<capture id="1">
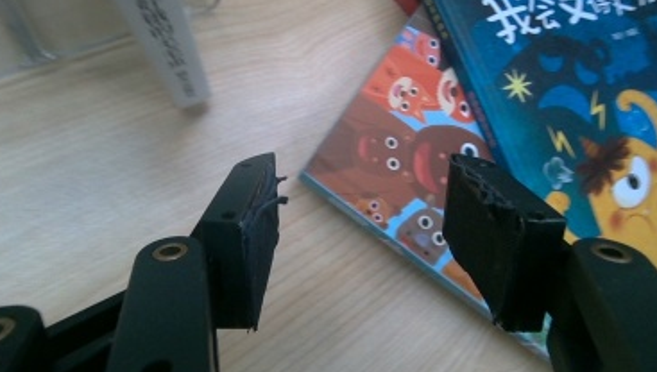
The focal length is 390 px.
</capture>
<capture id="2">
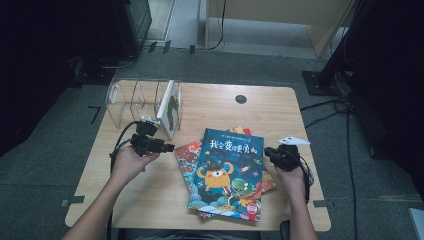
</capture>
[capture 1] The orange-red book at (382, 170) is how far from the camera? around 0.171 meters
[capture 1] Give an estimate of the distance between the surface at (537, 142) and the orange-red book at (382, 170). around 0.084 meters
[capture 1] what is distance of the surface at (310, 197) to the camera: around 0.180 meters
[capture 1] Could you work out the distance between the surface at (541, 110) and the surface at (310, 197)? around 0.126 meters
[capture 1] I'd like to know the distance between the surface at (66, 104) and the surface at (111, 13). around 0.047 meters
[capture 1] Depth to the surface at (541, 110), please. around 0.197 meters
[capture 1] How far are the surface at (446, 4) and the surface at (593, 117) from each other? around 0.100 meters
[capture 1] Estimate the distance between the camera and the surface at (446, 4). around 0.193 meters
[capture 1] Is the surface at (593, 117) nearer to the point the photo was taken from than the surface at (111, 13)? no
